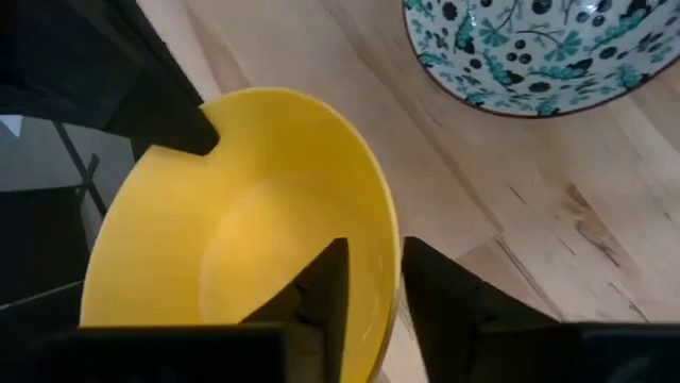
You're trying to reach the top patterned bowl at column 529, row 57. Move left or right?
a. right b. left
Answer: a.
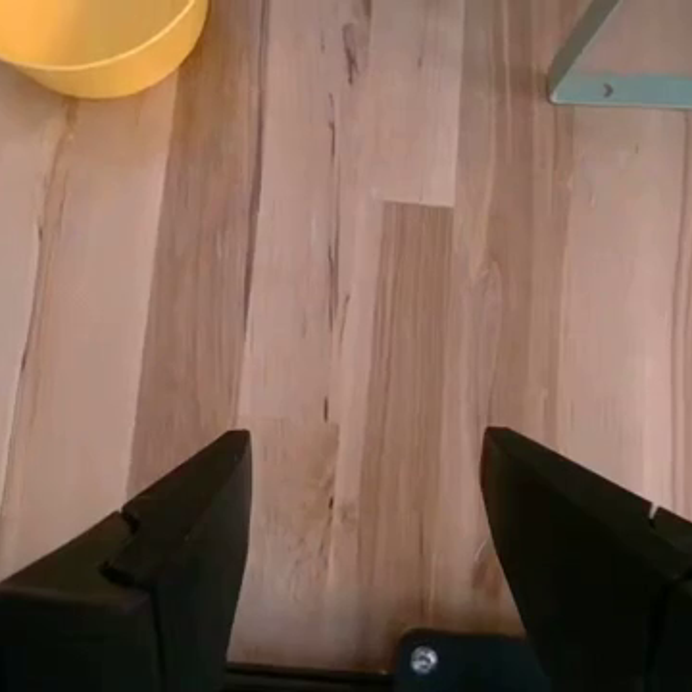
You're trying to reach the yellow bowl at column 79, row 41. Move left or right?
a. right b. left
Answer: b.
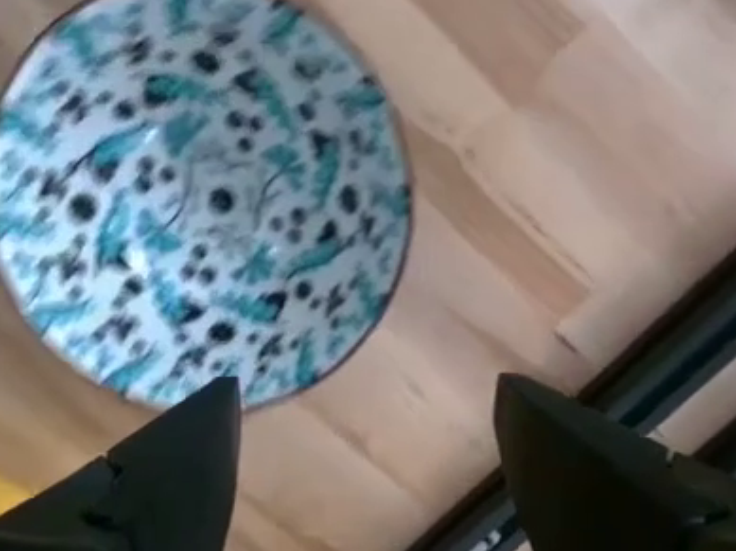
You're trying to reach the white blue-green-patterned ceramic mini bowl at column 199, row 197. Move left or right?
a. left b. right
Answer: a.
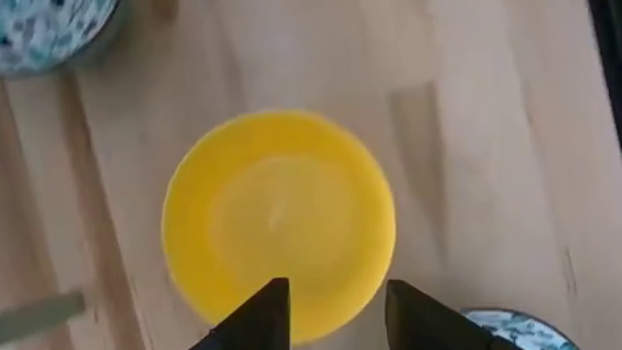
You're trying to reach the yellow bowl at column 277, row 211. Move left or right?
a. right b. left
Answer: b.
